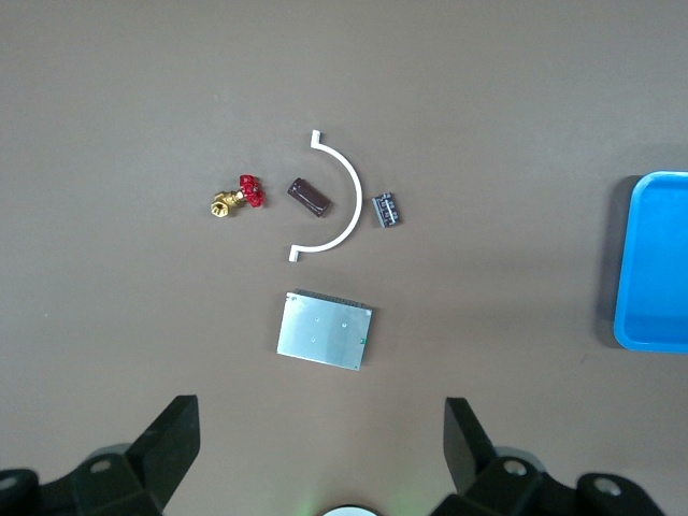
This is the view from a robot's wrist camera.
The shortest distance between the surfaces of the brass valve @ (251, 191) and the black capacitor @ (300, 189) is 3.6 centimeters.
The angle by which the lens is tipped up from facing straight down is 8°.
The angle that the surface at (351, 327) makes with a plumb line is 90°.
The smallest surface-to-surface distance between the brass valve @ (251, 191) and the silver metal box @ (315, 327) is 13.6 centimeters.
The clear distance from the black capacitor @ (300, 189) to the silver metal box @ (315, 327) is 11.2 centimeters.
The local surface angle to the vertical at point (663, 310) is 89°.
